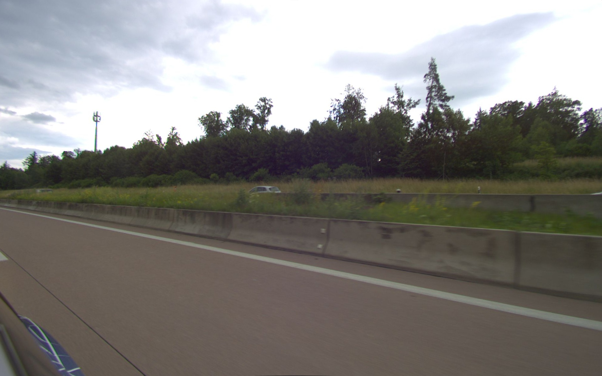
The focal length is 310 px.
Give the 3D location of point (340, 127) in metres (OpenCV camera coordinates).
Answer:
(7.47, -9.75, 53.07)

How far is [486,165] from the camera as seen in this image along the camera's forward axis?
122ft

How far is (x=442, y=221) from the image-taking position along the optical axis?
6161mm

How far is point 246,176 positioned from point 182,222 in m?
55.2

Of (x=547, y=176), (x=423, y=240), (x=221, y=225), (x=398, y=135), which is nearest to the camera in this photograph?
(x=423, y=240)

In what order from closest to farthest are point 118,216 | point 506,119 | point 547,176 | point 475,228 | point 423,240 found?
point 475,228, point 423,240, point 118,216, point 547,176, point 506,119

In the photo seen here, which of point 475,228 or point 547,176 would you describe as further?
point 547,176

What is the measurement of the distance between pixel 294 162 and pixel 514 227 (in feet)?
166

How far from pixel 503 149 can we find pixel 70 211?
1668 inches

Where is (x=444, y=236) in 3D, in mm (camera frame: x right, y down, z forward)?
(2555, 827, 5408)

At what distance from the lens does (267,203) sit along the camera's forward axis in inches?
404

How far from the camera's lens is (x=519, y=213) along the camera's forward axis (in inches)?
253

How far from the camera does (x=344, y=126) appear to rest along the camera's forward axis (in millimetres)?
49432

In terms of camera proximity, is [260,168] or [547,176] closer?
[547,176]

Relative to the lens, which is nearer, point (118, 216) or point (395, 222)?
point (395, 222)

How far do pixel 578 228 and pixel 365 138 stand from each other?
42135mm

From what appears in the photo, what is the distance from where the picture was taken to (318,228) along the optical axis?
7.13 meters

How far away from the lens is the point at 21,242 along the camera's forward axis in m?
9.43

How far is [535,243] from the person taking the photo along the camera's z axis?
458 cm

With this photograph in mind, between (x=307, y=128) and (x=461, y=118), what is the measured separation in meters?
22.6

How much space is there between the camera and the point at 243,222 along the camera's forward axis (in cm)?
886

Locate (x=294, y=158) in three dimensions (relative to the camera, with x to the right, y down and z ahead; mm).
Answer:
(-334, -5097, 56772)

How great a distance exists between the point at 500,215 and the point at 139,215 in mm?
13009
